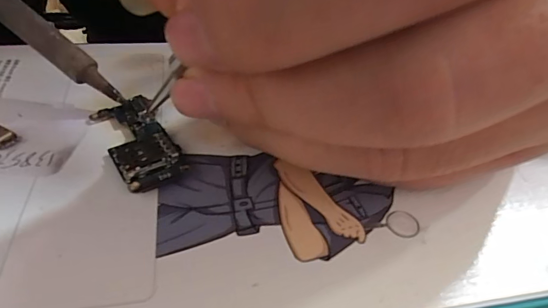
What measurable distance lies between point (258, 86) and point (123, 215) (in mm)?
47

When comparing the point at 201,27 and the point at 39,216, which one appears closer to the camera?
the point at 201,27

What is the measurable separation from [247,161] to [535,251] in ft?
0.313

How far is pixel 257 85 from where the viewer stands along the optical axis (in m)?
0.071

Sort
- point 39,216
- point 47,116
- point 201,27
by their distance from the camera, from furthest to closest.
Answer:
point 47,116
point 39,216
point 201,27

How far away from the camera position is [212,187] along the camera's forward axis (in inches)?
3.92

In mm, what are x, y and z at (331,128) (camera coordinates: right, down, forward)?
(10, -4, 66)

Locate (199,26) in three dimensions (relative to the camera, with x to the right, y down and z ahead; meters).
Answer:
(-0.012, -0.020, 0.062)

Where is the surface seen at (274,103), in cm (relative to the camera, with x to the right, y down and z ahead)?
(0.0, -0.9, 7.0)

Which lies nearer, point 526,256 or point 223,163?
point 223,163

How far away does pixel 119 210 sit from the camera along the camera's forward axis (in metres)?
0.093

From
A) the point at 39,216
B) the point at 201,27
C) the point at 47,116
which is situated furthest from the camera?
the point at 47,116

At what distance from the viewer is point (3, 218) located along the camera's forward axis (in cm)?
8.9

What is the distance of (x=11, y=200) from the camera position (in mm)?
93

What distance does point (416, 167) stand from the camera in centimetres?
7.4

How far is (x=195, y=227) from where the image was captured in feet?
0.300

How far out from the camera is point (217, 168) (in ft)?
0.341

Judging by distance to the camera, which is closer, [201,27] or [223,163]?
[201,27]

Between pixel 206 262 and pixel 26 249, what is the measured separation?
0.126ft

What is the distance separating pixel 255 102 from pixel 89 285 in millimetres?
49

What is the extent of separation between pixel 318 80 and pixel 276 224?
0.042 m

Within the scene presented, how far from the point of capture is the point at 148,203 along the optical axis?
9.6cm

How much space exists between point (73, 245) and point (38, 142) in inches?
1.61
